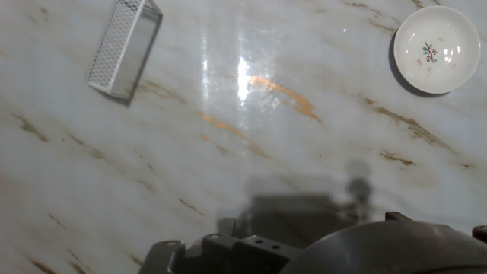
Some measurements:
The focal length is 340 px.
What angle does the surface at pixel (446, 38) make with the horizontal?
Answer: 8°
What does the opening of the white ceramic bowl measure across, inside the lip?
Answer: 92 mm
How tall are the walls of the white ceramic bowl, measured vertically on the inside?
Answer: 11 mm
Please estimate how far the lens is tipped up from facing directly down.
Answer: 1°
